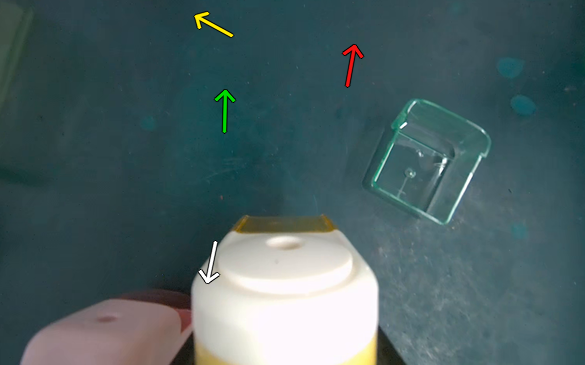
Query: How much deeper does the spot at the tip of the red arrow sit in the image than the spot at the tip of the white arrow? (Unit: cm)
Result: 13.6 cm
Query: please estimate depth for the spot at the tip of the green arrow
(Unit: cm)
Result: 20.6 cm
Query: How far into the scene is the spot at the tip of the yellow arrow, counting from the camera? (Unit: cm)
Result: 21.6 cm
